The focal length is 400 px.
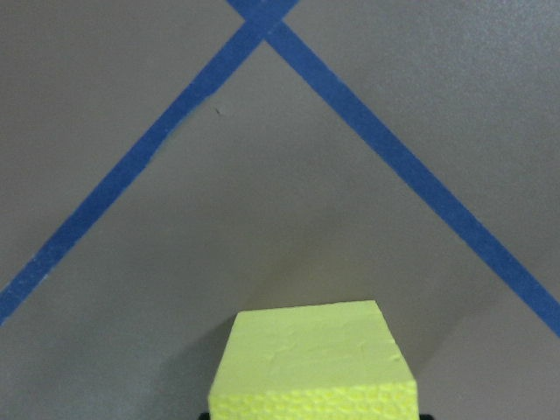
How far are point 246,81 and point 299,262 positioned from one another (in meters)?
0.08

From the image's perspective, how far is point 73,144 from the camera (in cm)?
16.9

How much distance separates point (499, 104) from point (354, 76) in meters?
0.06

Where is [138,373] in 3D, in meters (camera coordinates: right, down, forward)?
(-0.065, 0.075, 0.184)

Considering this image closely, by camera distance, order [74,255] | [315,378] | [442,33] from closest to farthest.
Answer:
1. [315,378]
2. [442,33]
3. [74,255]

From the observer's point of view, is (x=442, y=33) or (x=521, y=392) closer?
(x=442, y=33)

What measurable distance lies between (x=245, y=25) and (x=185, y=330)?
13.1cm

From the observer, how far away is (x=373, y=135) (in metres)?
0.16

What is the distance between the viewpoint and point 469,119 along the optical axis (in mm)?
161

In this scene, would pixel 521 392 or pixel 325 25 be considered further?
pixel 521 392

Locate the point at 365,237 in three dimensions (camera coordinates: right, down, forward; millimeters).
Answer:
(36, 12, 170)

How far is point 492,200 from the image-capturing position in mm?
165

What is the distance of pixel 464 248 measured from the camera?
169 millimetres

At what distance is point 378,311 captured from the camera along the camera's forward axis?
16.1cm

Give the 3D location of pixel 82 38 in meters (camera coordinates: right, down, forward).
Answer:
(-0.079, -0.068, 0.162)

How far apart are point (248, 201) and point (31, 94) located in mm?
99

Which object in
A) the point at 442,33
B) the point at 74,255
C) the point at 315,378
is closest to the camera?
the point at 315,378

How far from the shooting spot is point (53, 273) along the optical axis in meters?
0.18

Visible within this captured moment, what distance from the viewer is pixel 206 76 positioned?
0.533ft

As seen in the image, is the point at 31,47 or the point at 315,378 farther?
the point at 31,47

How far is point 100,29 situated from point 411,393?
0.17m

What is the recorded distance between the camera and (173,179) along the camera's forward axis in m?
0.17

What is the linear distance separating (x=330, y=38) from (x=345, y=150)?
44mm
